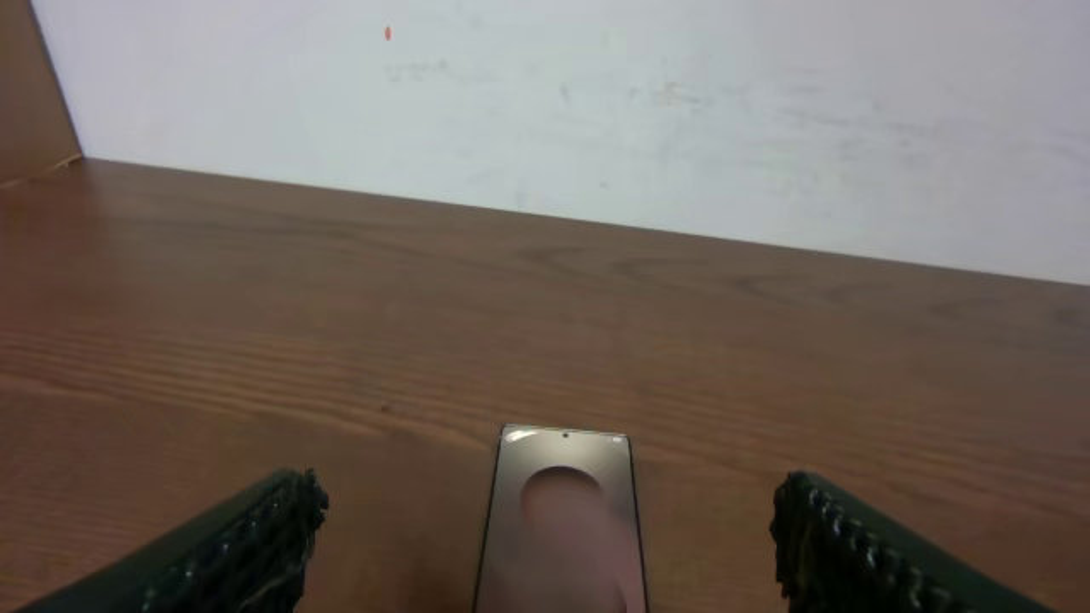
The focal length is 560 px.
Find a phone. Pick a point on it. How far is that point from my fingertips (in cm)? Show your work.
Where the fingertips would meet: at (543, 503), depth ~ 9.5 cm
Phone: at (562, 552), depth ~ 26.7 cm
Ahead = object depth - fingertip depth = 26.7 - 9.5 = 17.2 cm
Right of the fingertips ~ 0.8 cm
Down from the fingertips ~ 8.5 cm
Straight-line distance = sqrt(ahead**2 + right**2 + down**2) = sqrt(17.2**2 + 0.8**2 + 8.5**2) = 19.2 cm
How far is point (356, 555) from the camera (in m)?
0.257
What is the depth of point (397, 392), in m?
0.353
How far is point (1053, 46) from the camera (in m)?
0.508
